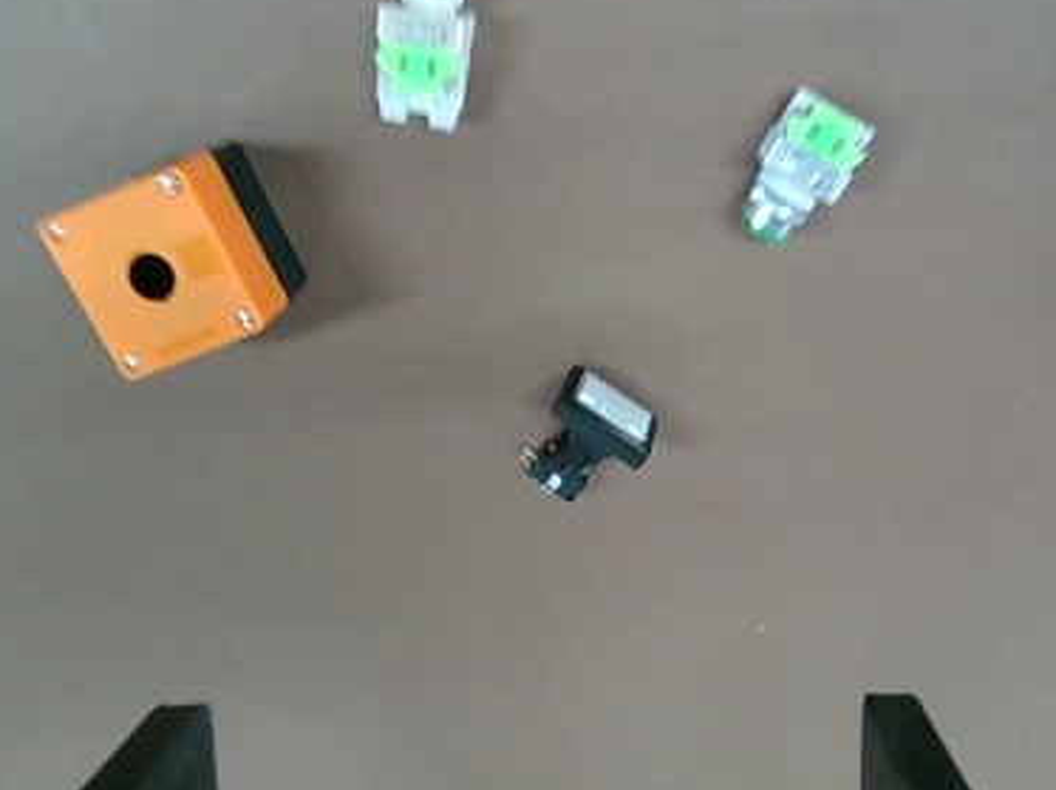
| the orange box real width | 9.0cm. |
